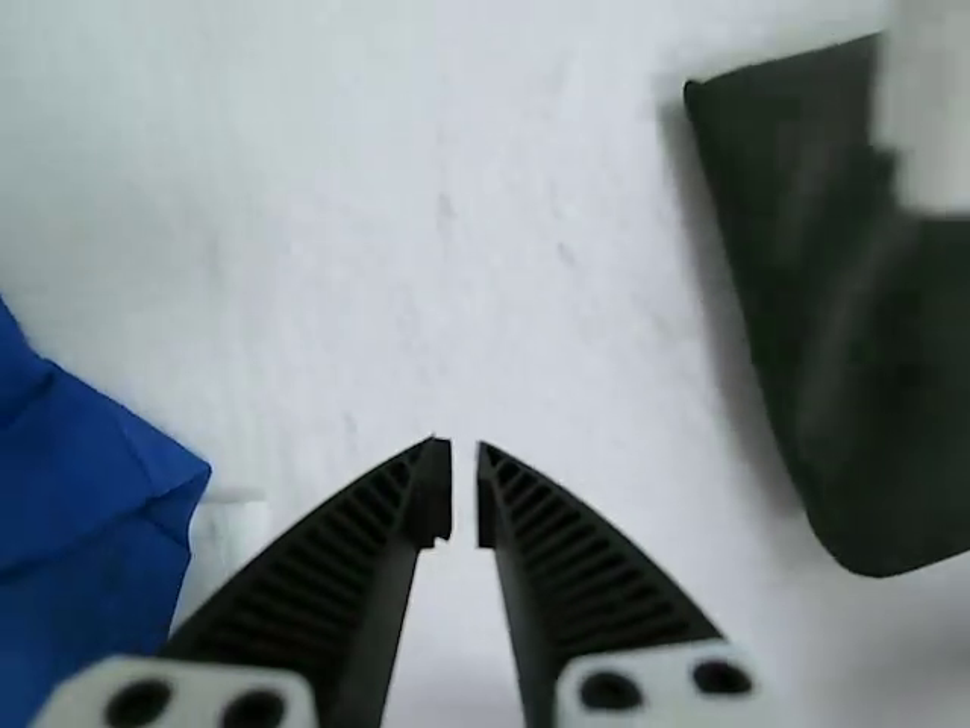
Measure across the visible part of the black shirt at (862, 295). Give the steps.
Physical size ≈ 16.7 cm
Edges: (799, 55), (933, 563)
Size in the image = √((933 − 799)² + (563 − 55)²) = 525 px
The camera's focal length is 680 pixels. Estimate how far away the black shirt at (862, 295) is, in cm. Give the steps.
Depth = focal length × physical size / size in the image = 680 × 16.7 / 525 = 21.6 cm
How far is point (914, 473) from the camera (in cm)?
22.1
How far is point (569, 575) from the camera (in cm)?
9.4
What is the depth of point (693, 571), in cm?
24.5
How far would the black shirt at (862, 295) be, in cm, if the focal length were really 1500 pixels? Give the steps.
Depth = focal length × physical size / size in the image = 1500 × 16.7 / 525 = 47.7 cm
